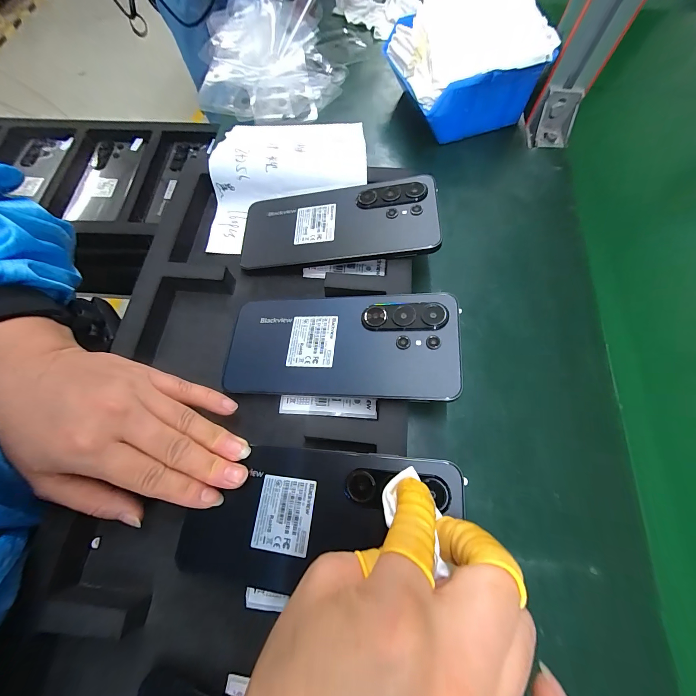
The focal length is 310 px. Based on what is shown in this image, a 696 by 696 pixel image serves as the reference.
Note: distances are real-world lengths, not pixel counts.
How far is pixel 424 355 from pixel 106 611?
0.236 meters

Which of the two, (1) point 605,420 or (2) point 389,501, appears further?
(1) point 605,420

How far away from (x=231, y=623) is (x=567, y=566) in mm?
212

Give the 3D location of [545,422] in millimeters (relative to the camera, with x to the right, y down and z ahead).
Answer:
(151, 57, 237)

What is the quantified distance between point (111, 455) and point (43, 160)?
1.959 feet

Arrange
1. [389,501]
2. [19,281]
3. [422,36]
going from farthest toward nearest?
[422,36] → [19,281] → [389,501]

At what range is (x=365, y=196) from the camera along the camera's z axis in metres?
0.266

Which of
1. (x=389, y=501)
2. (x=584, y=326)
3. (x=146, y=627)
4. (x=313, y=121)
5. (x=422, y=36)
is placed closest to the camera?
(x=389, y=501)

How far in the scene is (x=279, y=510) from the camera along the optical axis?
0.188 metres

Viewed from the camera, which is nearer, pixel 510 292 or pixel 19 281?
pixel 19 281

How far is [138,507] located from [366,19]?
2.077 feet

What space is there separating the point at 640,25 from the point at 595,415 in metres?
0.817

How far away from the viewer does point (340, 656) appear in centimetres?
9.6

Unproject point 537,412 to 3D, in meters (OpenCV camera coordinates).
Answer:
(0.147, 0.050, 0.241)

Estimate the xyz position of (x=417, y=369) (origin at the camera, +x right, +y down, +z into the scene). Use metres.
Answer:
(0.045, 0.014, 0.202)

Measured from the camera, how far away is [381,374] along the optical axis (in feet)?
0.676

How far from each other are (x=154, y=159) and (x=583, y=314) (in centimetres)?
59.4

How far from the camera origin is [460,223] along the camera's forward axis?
29.8 cm

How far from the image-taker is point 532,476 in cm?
22.2

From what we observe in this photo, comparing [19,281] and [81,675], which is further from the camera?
[19,281]

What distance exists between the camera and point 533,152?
13.18 inches

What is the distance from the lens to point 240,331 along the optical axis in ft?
0.807

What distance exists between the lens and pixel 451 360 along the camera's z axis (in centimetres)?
20.0
